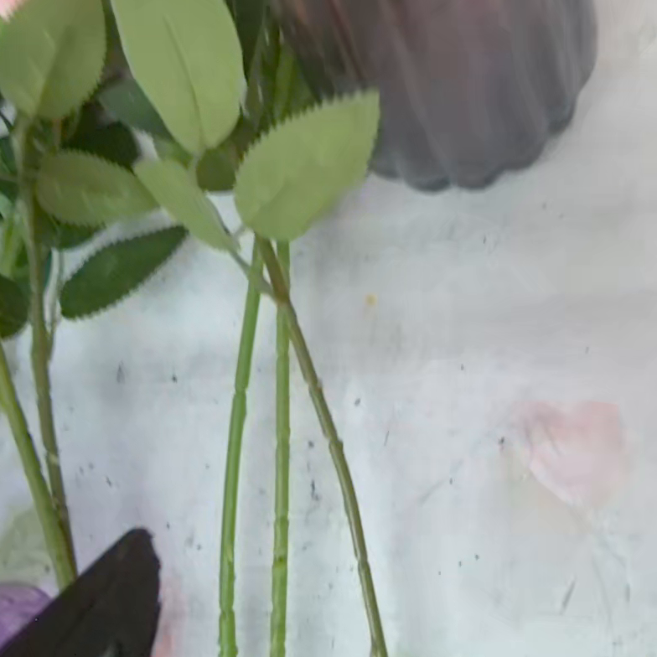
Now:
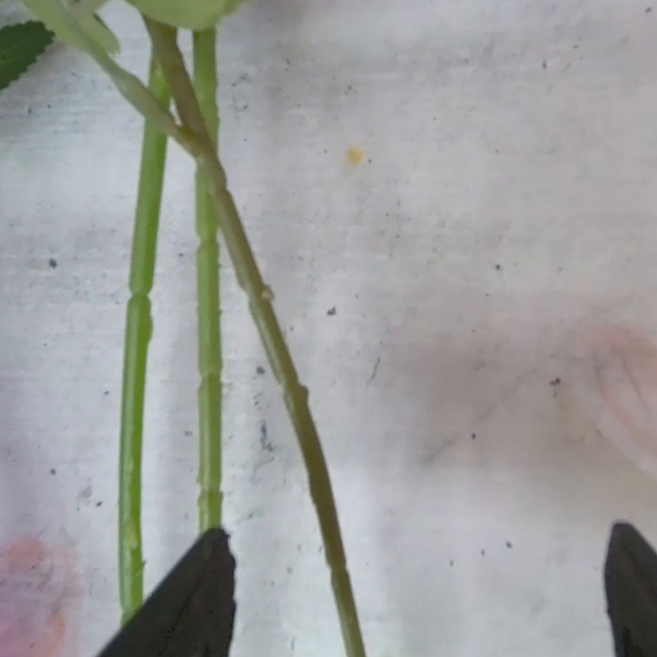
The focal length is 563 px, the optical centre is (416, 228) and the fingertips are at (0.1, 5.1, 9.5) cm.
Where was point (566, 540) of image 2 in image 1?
[514, 551]
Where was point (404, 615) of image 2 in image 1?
[409, 614]
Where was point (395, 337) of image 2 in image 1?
[399, 416]
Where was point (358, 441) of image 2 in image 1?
[375, 489]
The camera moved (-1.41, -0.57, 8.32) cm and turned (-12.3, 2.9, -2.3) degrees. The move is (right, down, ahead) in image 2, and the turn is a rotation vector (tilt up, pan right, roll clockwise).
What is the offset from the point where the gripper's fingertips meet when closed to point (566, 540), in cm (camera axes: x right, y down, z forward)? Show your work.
Same point in image 1: (514, 551)
Lens distortion: small
Without the rotation = (514, 551) rotated by (12.3, -2.9, 2.3) degrees = (468, 407)
Parallax in y = 407 − 540 = -133 px
Pixels from centre = 407 − 228 = 179 px
Depth = (focal length × move down − pixels from centre × move ahead) / parallax = (563 × (-0.57) − 179 × 8.32) / (-133) = (-320.91 − 1489.28) / (-133) = -1810.19 / (-133) = 13.6 cm
Right of the camera ≈ 3.6 cm
Down from the camera ≈ 7.0 cm
From the fingertips = (right, down, depth) − fingertips = (3.6, 7.0, 13.6) − (0.1, 5.1, 9.5) = (3.5, 1.9, 4.1) cm
Would closing now pinch that exact spot? no
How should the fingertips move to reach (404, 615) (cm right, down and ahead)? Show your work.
Same point in image 1: (409, 614)
Lens distortion: small
Without the rotation = (409, 614) rotated by (12.3, -2.9, 2.3) degrees = (371, 457)
Parallax in y = 457 − 615 = -158 px
Pixels from centre = 457 − 228 = 229 px
Depth = (focal length × move down − pixels from centre × move ahead) / parallax = (563 × (-0.57) − 229 × 8.32) / (-158) = (-320.91 − 1905.28) / (-158) = -2226.19 / (-158) = 14.1 cm
Right of the camera ≈ -0.3 cm
Down from the camera ≈ 9.0 cm
From the fingertips = (right, down, depth) − fingertips = (-0.3, 9.0, 14.1) − (0.1, 5.1, 9.5) = (-0.4, 3.9, 4.6) cm
Would closing now pinch that exact spot? no
